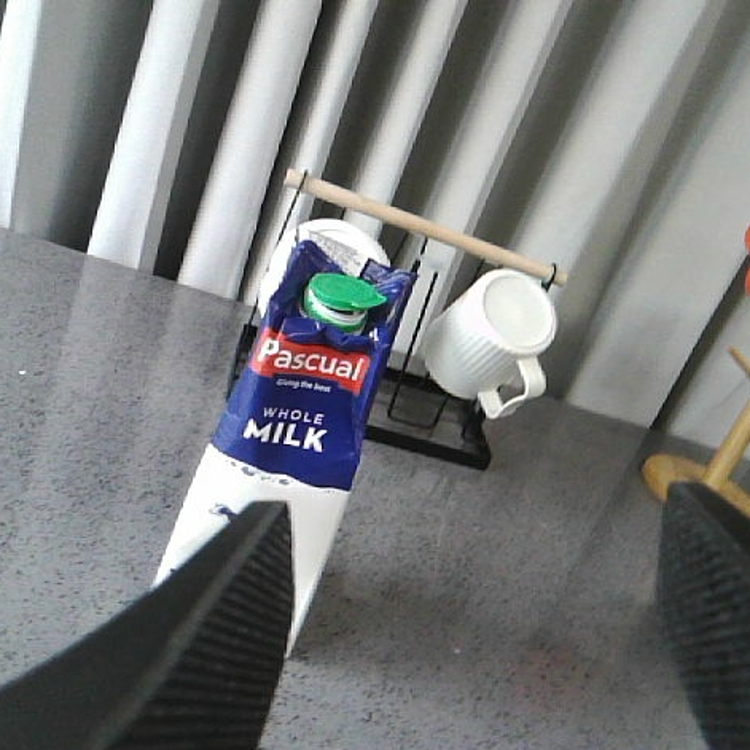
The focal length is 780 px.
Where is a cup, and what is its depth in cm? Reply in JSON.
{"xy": [484, 343], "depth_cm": 59.2}
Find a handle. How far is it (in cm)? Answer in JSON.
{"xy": [534, 382], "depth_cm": 60.0}
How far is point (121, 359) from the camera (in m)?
0.59
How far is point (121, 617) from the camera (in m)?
0.08
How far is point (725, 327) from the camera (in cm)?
87.9
